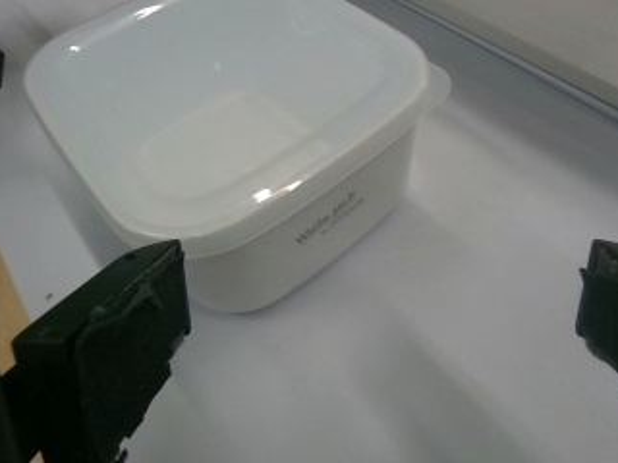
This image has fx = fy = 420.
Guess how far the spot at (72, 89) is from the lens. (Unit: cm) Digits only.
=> 14.8
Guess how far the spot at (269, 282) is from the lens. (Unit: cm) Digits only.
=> 15.3
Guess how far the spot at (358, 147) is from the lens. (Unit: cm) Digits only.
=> 12.0
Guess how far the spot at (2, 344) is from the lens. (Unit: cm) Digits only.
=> 18.6
